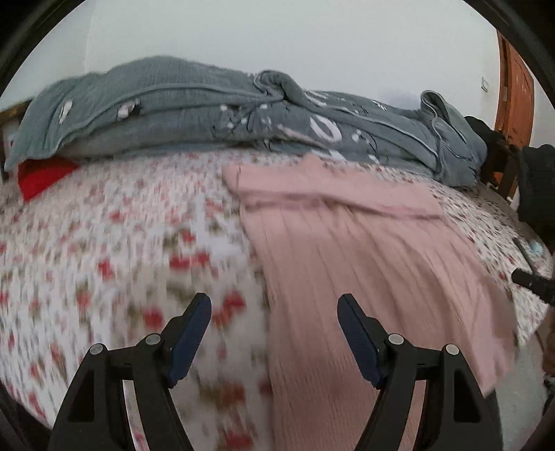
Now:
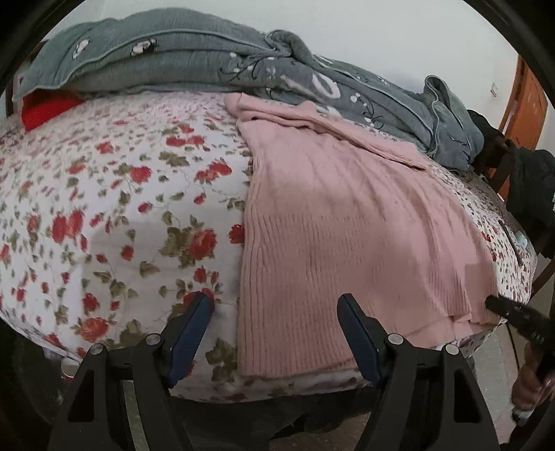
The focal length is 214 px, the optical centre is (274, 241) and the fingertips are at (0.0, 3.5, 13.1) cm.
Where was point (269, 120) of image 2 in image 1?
[275, 206]
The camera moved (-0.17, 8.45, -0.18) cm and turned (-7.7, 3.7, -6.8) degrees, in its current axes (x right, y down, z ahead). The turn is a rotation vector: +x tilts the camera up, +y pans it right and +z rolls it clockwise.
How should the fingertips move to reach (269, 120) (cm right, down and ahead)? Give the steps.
Same point in image 1: (275, 206)
Lens distortion: too large to triangulate
Depth by eye ≈ 26.2 cm
Right of the camera ≈ -0.7 cm
Down from the camera ≈ -16.7 cm
Offset = (right, down, depth) − fingertips = (-0.7, -16.7, 26.2) − (0.0, 3.5, 13.1) = (-0.7, -20.2, 13.1) cm
If I closed now, would that point be between the fingertips? no
